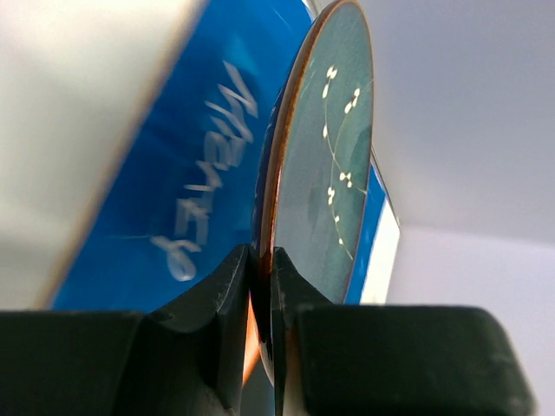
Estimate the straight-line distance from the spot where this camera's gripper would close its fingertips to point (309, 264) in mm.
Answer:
90

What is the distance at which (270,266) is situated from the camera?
0.115 meters

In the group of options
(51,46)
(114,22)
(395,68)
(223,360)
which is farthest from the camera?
(395,68)

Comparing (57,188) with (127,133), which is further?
(127,133)

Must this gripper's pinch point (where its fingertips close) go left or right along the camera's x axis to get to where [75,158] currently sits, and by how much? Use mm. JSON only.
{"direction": "left", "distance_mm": 101}

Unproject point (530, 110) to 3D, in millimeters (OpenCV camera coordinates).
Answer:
(353, -142, 461)

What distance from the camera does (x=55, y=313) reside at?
3.4cm

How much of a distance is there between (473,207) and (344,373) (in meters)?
0.861

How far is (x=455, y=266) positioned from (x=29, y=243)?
945 millimetres

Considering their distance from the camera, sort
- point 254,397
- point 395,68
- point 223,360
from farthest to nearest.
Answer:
point 395,68, point 254,397, point 223,360

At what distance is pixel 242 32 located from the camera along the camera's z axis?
0.280 m

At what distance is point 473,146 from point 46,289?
621 millimetres

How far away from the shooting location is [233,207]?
11.71 inches

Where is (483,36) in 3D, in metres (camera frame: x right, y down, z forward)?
(0.240, -0.203, 0.383)

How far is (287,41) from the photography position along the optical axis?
33.8 centimetres

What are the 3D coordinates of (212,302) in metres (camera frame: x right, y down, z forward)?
(-0.015, 0.022, 0.084)

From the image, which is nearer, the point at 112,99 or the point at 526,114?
the point at 112,99

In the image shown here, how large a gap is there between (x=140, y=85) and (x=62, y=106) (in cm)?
5.1

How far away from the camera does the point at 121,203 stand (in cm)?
20.5

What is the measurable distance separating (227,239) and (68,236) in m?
0.135

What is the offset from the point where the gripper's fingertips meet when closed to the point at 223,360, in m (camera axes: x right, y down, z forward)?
(-0.006, 0.016, -0.074)

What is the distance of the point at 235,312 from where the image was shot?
0.096 m

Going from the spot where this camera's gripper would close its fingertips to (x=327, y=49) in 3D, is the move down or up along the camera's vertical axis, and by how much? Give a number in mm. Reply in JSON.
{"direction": "up", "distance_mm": 100}

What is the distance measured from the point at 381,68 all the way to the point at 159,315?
0.495 metres

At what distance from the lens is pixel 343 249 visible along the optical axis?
28.4 cm

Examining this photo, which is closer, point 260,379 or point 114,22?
point 114,22

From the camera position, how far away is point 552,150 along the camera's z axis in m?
0.516
